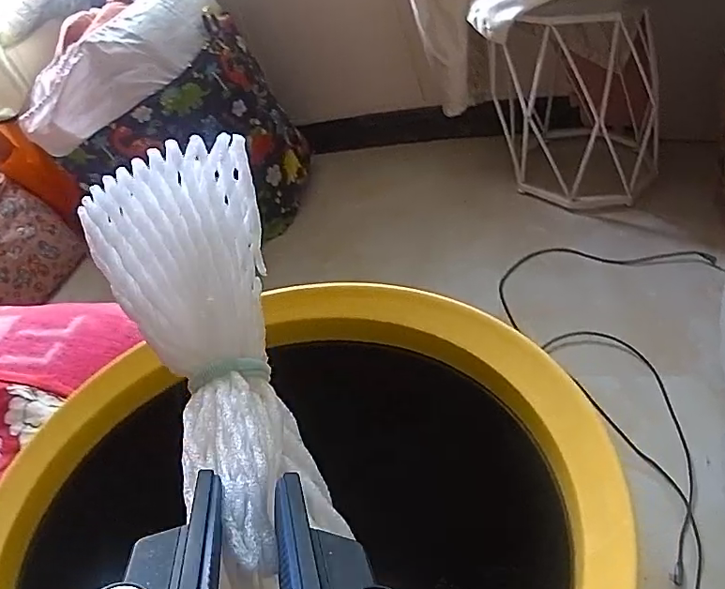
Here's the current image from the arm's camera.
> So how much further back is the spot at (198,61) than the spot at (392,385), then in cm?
approx. 79.5 centimeters
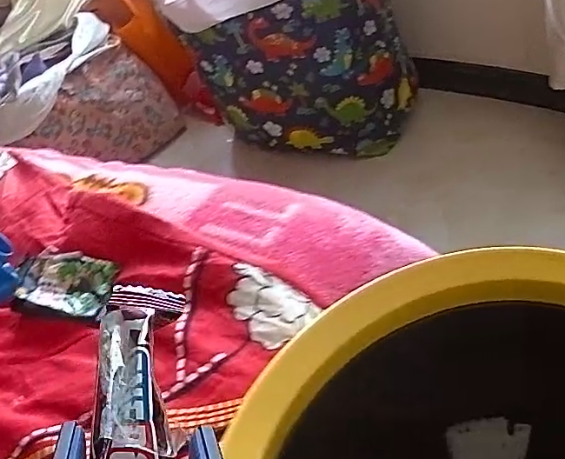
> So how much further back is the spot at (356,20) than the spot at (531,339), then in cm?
approx. 83.4 centimeters
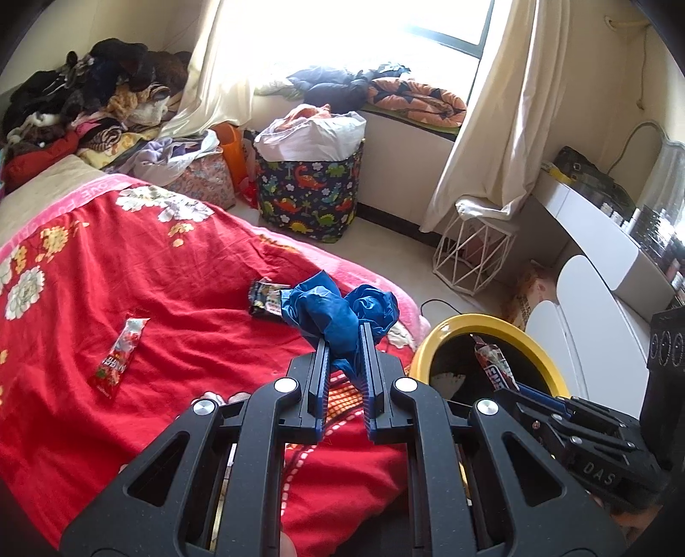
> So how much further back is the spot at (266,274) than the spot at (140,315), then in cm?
approx. 9.9 centimeters
